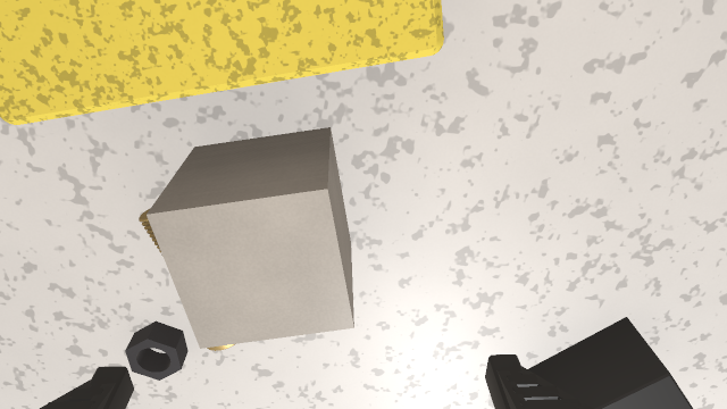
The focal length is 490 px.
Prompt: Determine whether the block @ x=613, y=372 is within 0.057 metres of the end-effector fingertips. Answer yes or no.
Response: No.

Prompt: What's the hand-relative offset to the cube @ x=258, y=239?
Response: Left 0.012 metres; up 0.034 metres; forward 0.013 metres.

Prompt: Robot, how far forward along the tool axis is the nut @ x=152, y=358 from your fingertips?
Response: Approximately 0.052 metres.

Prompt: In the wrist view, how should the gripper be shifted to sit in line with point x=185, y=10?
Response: Left 0.024 metres; up 0.088 metres.

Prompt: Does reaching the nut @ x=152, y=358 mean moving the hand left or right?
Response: Left.

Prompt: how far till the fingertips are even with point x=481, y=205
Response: Approximately 0.058 metres.

